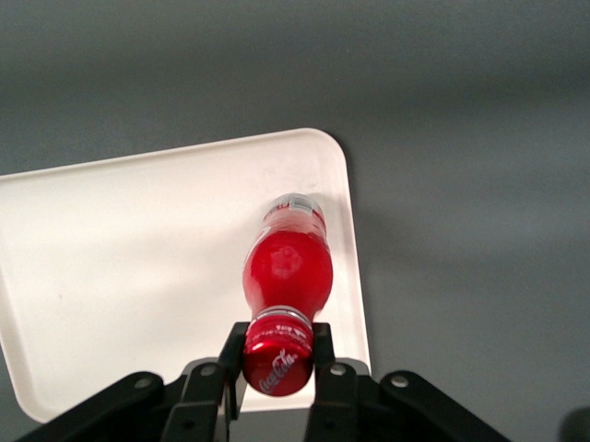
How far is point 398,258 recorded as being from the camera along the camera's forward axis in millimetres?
327

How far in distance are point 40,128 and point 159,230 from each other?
0.149 m

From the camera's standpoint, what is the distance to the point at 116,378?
0.369 m

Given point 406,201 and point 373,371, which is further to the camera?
point 373,371

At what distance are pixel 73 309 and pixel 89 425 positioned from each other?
332 millimetres

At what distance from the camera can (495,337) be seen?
0.332m

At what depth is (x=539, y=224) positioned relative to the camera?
12.31 inches

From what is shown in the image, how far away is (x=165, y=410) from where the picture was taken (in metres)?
0.082

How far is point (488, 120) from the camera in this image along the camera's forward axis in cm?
30.3

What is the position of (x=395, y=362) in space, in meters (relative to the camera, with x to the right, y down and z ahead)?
(0.093, 0.137, 0.343)

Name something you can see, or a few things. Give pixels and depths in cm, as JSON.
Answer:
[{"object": "bottle", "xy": [287, 271], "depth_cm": 16.4}]

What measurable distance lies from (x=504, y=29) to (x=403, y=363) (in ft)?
1.018

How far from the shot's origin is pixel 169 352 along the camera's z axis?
0.359 metres

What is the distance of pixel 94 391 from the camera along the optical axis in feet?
1.228

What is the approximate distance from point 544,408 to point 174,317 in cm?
37.0

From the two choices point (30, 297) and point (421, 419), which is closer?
point (421, 419)

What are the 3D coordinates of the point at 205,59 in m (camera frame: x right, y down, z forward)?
(-0.084, -0.145, 0.314)
